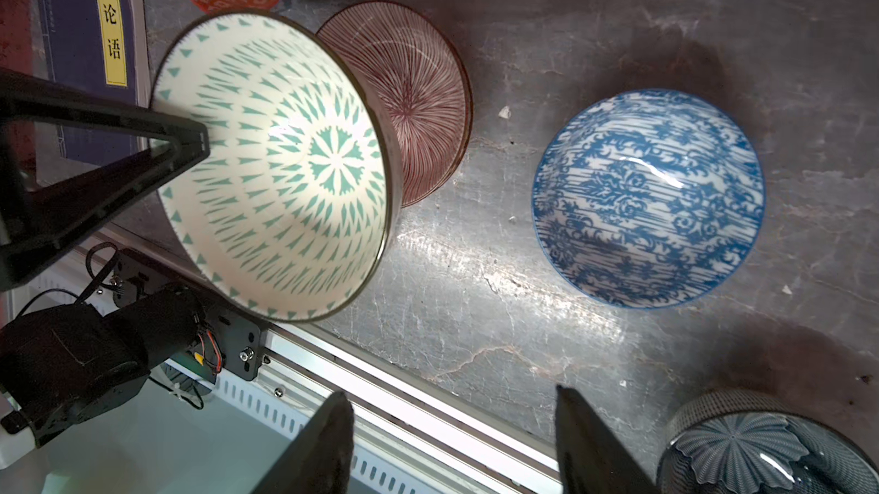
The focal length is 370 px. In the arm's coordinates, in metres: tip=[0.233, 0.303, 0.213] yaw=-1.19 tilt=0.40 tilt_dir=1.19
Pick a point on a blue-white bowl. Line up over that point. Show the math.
Blue-white bowl: pixel (647, 189)
Spot straight below the gripper: (528, 223)
Offset right in the image ~ 0.079 m
Offset up in the image ~ 0.030 m
Image right, in the arm's axes = (cos(yaw), sin(yaw)) = (cos(-1.19), sin(-1.19)) = (0.372, -0.928)
Image up, in the arm's axes = (-sin(yaw), cos(yaw)) = (0.928, 0.372)
Move = offset right * image right + offset up * image up = 0.079 * (0.372, -0.928) + 0.030 * (0.928, 0.372) = (0.057, -0.062) m
New position = tip + move = (0.233, 0.303) + (0.057, -0.062) = (0.290, 0.241) m
Distance to move = sqrt(0.057**2 + (-0.062)**2) = 0.084 m
Already lined up (within 0.02 m)? 0.084 >= 0.02, so no
